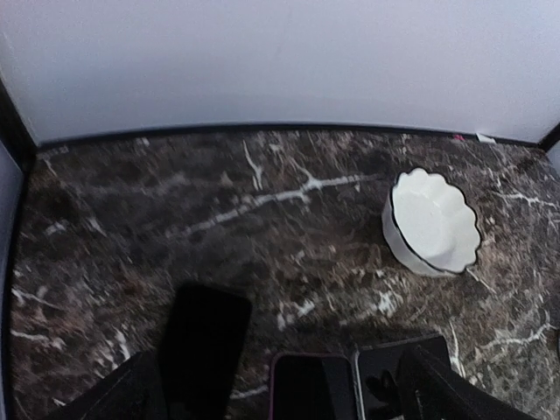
Prompt: Let me check the distance from the point at (304,72) to the point at (279,171). Answer in cm. Roughly is fine.
Response: ~13cm

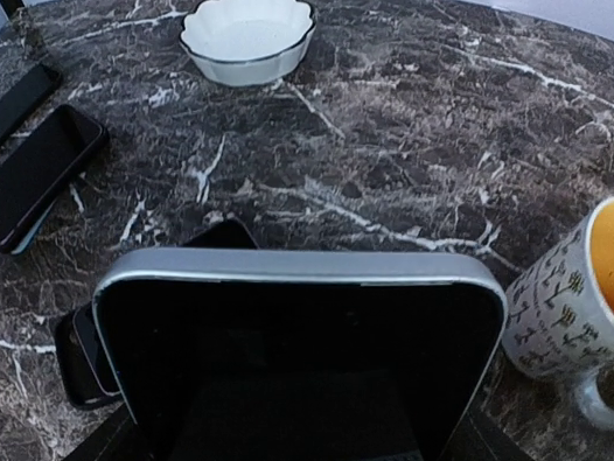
Prompt: Let me check the distance from the point at (232,382) to the point at (287,44). Answer in cm. Roughly is fine.
Response: ~38cm

